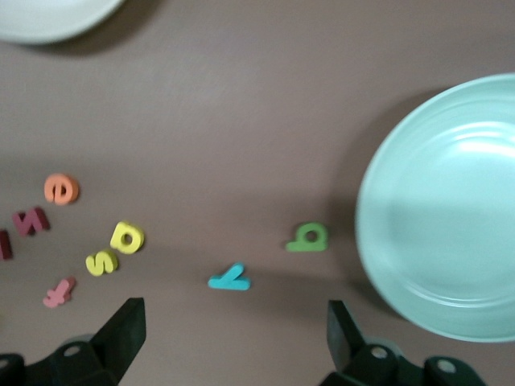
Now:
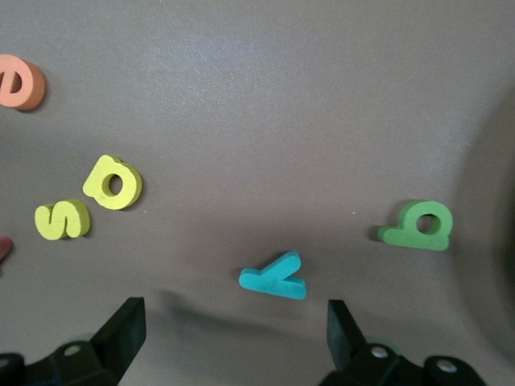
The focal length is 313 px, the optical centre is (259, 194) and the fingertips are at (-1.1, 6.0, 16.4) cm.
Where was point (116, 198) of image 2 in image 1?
[130, 246]
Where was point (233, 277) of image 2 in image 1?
[205, 282]
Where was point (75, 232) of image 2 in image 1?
[110, 269]
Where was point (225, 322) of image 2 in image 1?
[205, 310]
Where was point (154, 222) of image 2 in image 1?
[154, 256]
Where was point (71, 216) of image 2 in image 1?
[106, 260]
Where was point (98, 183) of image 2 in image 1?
[118, 239]
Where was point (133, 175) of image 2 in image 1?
[138, 231]
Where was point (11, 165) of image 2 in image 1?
[67, 235]
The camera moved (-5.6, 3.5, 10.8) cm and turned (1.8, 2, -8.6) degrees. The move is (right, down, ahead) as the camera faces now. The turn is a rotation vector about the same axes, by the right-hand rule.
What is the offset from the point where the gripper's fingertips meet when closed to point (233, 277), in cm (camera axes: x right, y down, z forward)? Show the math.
Same point in image 1: (205, 282)
Lens distortion: small
With the camera's turn undone = (205, 282) rotated by (-1.8, -2, 8.6) degrees = (180, 283)
Disparity in x = 180 − 233 = -53 px
Pixels from centre = 180 − 259 = -79 px
Depth = (focal length × move right − pixels from centre × move ahead) / disparity = (313 × (-5.6) − (-79) × 10.8) / (-53) = (-1752.8 − (-853.2)) / (-53) = -899.6 / (-53) = 17.0 cm
Right of the camera = (x − centre x) × depth / focal length = (233 − 259) × 17.0 / 313 = -1.4 cm
Down from the camera = (y − centre y) × depth / focal length = (277 − 194) × 17.0 / 313 = 4.5 cm
Offset = (right, down, depth) − fingertips = (-1.4, 4.5, 17.0) − (-1.1, 6.0, 16.4) = (-0.3, -1.5, 0.6) cm
Between the fingers? maybe
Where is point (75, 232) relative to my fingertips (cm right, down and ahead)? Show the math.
Same point in image 1: (110, 269)
Lens distortion: small, but the parallax is too slight for a reliable depth
Depth ≈ 16.0 cm
Right of the camera = (x − centre x) × depth / focal length = (75 − 259) × 16.0 / 313 = -9.4 cm
Down from the camera = (y − centre y) × depth / focal length = (232 − 194) × 16.0 / 313 = 1.9 cm
Offset = (right, down, depth) − fingertips = (-9.4, 1.9, 16.0) − (-1.1, 6.0, 16.4) = (-8.3, -4.1, -0.4) cm
Between the fingers? no
